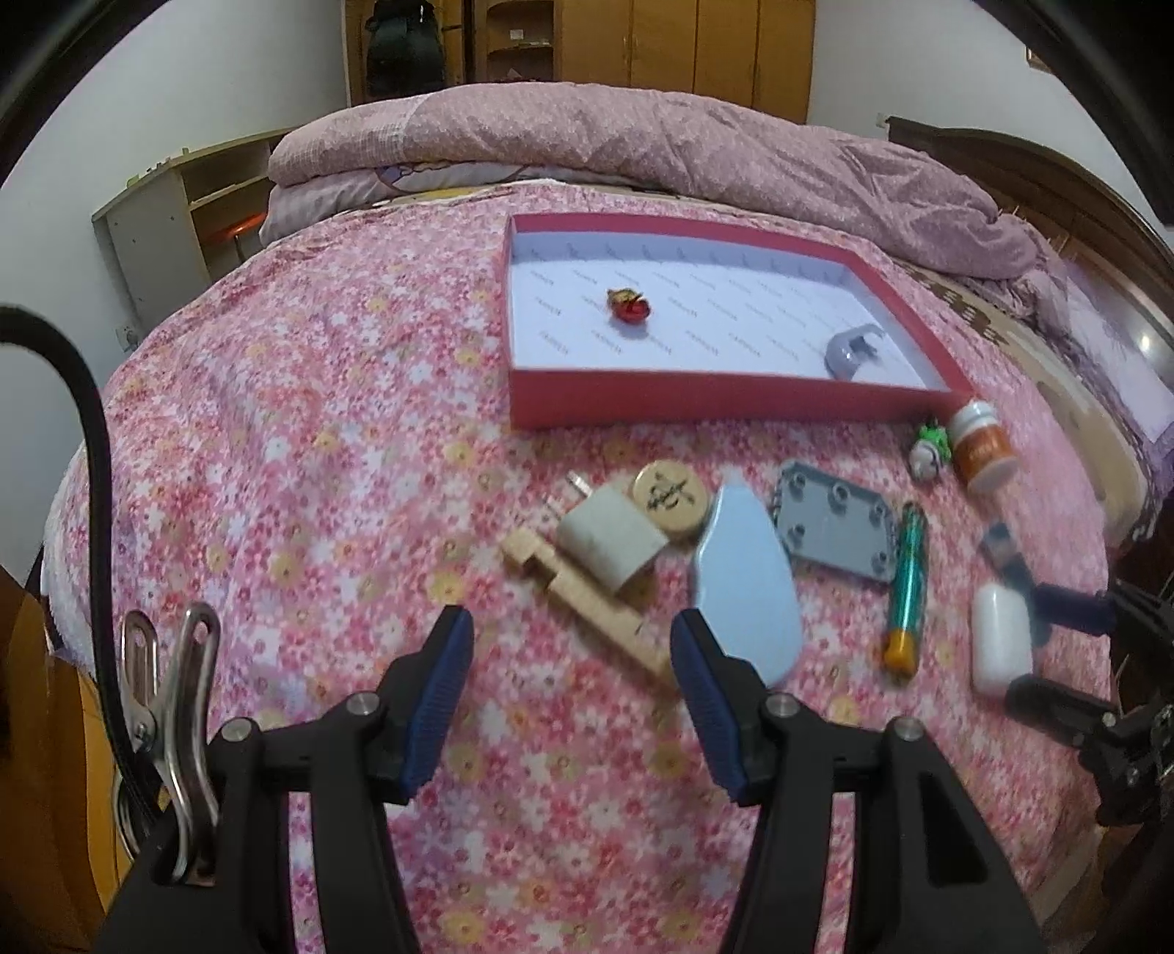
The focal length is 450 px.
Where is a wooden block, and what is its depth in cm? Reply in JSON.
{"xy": [587, 595], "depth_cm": 14.2}
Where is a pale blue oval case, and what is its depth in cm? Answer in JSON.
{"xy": [748, 587], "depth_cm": 14.2}
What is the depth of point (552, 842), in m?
0.107
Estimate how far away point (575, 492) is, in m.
0.176
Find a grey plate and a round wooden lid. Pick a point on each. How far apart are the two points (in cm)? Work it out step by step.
Grey plate: at (837, 529), depth ≈ 16.6 cm
Round wooden lid: at (672, 497), depth ≈ 16.2 cm
Offset across the image ≈ 7.7 cm
Depth offset = 16.6 - 16.2 = 0.4 cm
Total distance = √(offset across the image² + depth offset²) = √(7.7² + 0.4²) = 7.7 cm
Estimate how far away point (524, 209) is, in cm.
38.8
